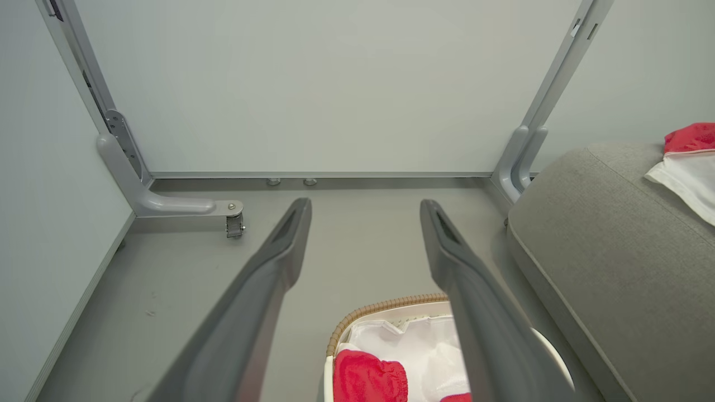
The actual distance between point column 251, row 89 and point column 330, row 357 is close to 21.4 in.
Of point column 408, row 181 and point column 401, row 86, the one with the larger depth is point column 408, row 181.
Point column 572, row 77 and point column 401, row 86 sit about 18.1 in from each other.
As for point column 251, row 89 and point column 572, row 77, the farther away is point column 572, row 77.
